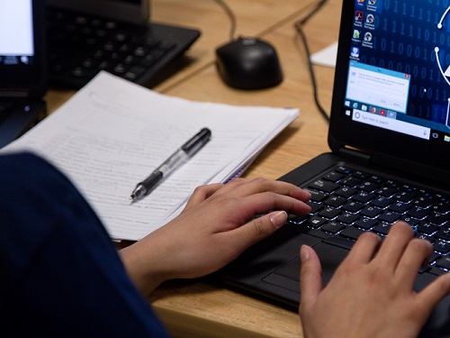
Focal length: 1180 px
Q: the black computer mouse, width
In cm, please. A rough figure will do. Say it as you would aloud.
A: seven centimetres
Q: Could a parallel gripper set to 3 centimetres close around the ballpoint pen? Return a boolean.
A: true
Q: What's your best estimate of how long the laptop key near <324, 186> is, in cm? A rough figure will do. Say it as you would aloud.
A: three centimetres
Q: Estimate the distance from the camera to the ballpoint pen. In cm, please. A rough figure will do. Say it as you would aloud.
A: one hundred thirty-one centimetres
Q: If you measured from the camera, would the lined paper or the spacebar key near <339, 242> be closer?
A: the spacebar key
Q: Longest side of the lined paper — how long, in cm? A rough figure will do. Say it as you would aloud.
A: thirty-five centimetres
